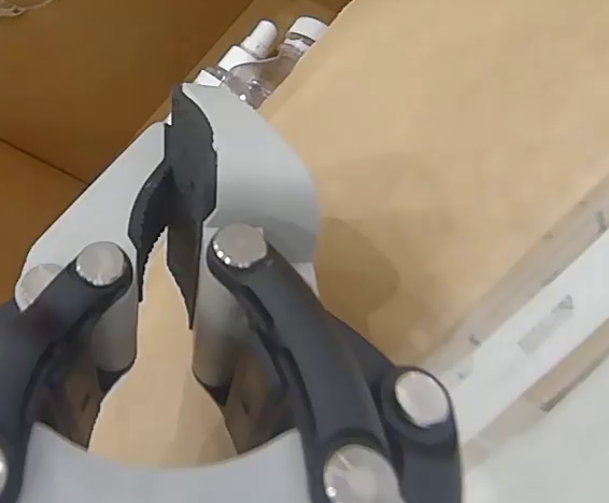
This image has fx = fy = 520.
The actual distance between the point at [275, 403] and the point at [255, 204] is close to 0.032m.
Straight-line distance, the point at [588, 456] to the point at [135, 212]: 0.202m.
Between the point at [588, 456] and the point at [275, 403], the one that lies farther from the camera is the point at [588, 456].
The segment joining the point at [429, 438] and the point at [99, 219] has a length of 0.063m.
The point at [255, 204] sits 0.093m from the camera.
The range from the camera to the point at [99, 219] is 0.093m.
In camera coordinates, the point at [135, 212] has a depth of 0.096m.
